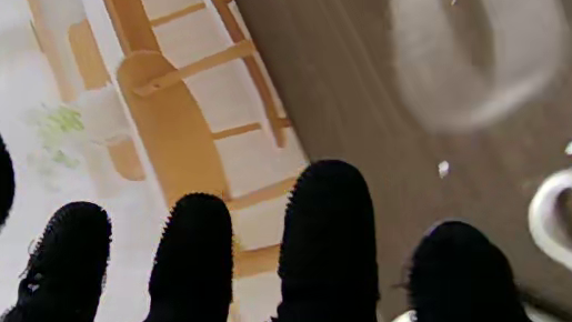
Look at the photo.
How far from the camera would you say the point at column 320, row 2 is in centimetres?
33.1

How far from the camera would you say the point at column 96, row 192 is in centimetres?
43.9

How far from the camera would you say the point at column 118, row 31 is in centimetres?
46.3

